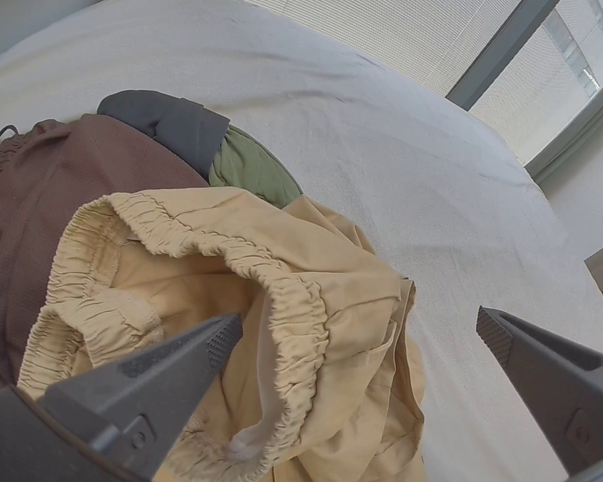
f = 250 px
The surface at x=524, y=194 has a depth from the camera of 73 cm.
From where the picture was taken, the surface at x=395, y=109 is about 61 cm away.
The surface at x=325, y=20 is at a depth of 84 cm.
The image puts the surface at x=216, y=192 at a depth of 20 cm.
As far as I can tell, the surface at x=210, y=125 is 26 cm from the camera.
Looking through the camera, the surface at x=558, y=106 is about 97 cm away.
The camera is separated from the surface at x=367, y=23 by 85 cm.
